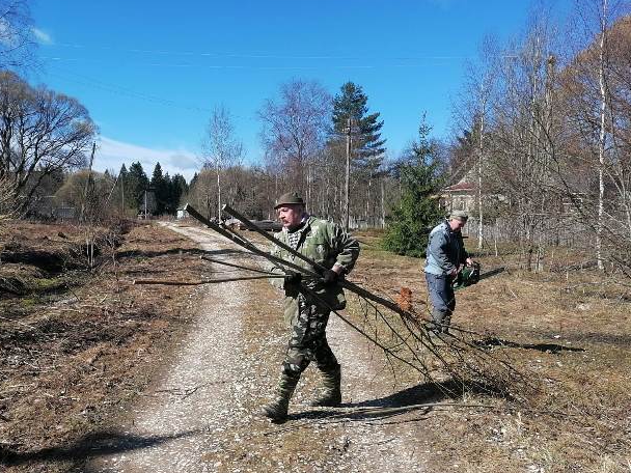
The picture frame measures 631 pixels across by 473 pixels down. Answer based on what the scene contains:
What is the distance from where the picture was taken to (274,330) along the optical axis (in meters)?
8.82

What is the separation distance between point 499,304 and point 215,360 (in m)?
7.45

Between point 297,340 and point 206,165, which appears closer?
point 297,340

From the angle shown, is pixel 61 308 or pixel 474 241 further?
pixel 474 241

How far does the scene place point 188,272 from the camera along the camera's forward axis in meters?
16.6

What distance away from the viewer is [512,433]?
4453mm

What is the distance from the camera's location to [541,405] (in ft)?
16.7

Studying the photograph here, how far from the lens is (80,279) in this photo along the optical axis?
15564 millimetres

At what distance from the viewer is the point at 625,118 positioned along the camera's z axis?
10.6m

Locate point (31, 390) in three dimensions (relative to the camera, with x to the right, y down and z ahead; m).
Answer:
(-3.53, 1.91, 5.72)

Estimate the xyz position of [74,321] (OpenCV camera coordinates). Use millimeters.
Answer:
(-4818, 1687, 9310)

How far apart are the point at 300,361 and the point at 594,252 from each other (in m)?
10.7

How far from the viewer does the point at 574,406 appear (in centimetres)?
510

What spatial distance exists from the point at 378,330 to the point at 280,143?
1174 inches

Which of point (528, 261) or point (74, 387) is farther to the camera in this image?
point (528, 261)

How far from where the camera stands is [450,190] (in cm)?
3449

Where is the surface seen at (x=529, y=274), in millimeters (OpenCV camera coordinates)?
(7359, 1331, 17189)

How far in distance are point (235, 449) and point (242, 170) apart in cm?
5792

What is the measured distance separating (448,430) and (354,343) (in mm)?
3356

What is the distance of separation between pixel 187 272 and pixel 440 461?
13677 millimetres

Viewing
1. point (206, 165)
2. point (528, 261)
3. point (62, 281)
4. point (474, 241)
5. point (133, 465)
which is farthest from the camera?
point (206, 165)

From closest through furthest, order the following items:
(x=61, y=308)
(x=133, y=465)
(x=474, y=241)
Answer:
1. (x=133, y=465)
2. (x=61, y=308)
3. (x=474, y=241)

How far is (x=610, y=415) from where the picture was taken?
4939 mm
